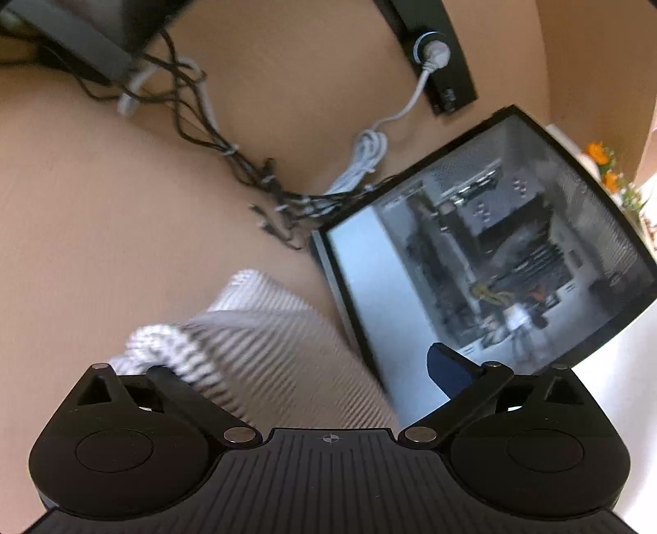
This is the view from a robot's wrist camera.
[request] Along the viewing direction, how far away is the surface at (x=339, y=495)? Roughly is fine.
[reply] 4 cm.
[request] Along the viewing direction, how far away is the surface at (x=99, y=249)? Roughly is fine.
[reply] 15 cm.
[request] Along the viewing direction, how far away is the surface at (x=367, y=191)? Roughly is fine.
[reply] 49 cm.
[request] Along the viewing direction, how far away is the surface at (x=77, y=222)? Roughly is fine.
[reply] 14 cm.
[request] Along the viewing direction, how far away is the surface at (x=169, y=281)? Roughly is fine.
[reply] 20 cm.
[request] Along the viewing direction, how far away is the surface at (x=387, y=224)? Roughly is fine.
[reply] 44 cm.
